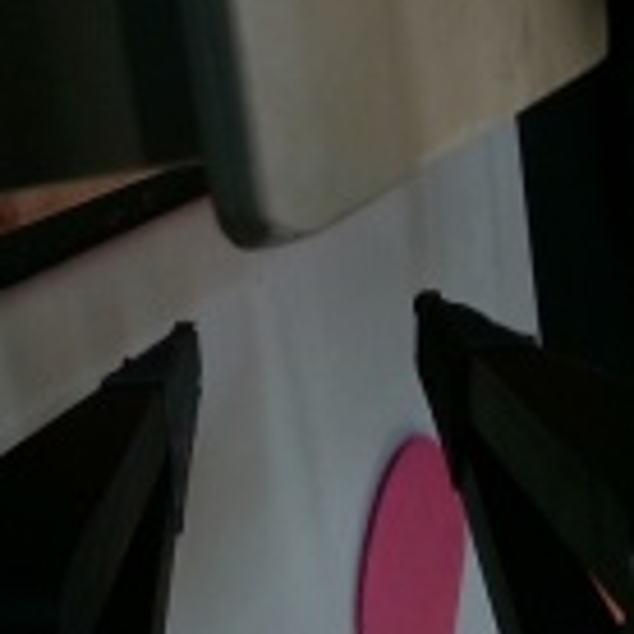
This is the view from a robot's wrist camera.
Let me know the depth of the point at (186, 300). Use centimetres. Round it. 20 centimetres from the camera.
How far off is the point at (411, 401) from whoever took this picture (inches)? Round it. I'd say 12 inches.
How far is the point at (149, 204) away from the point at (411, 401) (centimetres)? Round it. It comes to 14 centimetres.
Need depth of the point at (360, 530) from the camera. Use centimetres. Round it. Looks like 27 centimetres.
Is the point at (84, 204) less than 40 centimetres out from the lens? yes
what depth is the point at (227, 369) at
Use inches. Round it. I'd estimate 8 inches.
